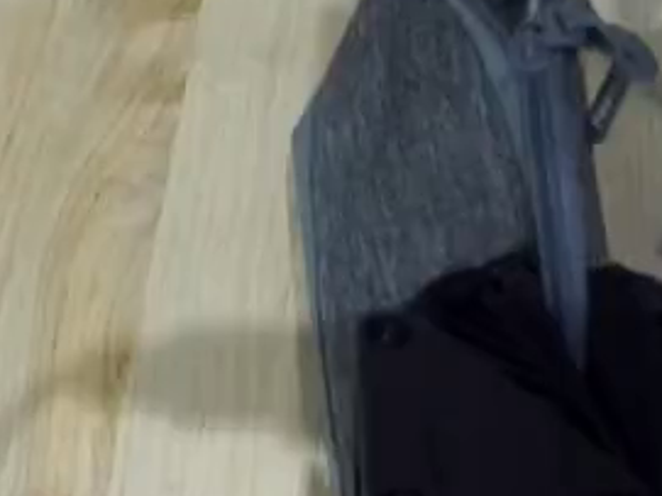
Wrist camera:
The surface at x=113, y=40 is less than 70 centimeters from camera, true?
Yep.

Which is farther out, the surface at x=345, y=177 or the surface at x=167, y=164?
The surface at x=167, y=164.

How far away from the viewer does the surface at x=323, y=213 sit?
23 centimeters.

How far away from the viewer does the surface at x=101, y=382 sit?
28 centimeters.

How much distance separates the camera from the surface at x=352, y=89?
22 centimeters.

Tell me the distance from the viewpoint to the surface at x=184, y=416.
28 centimeters.

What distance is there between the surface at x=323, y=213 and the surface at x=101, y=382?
10 centimeters.

